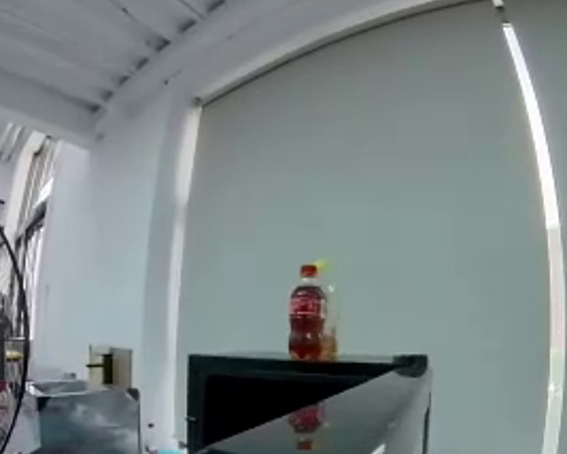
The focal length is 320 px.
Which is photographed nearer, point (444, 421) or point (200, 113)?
point (444, 421)

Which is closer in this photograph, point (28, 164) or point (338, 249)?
point (338, 249)

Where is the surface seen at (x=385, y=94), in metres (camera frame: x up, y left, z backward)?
(0.584, -0.419, -1.376)

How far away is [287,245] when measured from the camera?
1430 mm

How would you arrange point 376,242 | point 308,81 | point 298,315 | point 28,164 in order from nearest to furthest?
point 298,315 → point 376,242 → point 308,81 → point 28,164

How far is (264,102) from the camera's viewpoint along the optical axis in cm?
181.6

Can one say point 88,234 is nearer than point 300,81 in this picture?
No

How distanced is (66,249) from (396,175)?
2.753 m

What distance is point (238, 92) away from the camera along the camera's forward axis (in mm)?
1996

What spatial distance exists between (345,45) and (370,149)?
0.664 meters

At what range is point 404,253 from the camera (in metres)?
1.112

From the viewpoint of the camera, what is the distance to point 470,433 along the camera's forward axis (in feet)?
2.526

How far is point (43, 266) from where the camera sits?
3081mm

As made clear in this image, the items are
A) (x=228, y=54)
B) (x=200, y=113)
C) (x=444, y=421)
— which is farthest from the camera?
(x=200, y=113)

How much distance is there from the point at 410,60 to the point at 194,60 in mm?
1307

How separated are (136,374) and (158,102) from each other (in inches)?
68.29

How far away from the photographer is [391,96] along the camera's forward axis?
135.3cm

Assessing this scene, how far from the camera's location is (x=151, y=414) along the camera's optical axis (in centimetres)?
145.7

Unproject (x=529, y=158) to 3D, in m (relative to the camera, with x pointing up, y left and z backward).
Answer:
(0.287, -0.813, -0.958)

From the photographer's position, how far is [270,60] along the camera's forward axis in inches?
73.33

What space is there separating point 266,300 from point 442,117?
1040mm

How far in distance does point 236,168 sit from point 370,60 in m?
0.845

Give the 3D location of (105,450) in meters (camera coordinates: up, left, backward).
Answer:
(-1.012, 0.907, -1.190)
